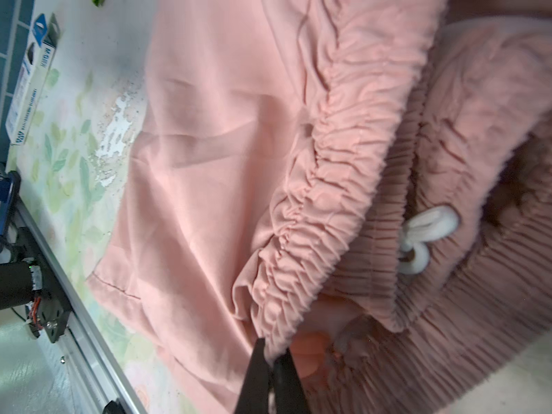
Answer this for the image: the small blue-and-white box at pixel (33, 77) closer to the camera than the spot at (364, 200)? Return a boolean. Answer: false
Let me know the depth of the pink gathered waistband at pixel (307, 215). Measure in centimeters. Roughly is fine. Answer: 9
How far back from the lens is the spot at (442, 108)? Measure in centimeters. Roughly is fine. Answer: 8
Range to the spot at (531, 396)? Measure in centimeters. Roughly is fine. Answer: 11
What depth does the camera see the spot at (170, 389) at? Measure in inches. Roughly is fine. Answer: 9
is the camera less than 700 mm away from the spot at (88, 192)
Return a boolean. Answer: true
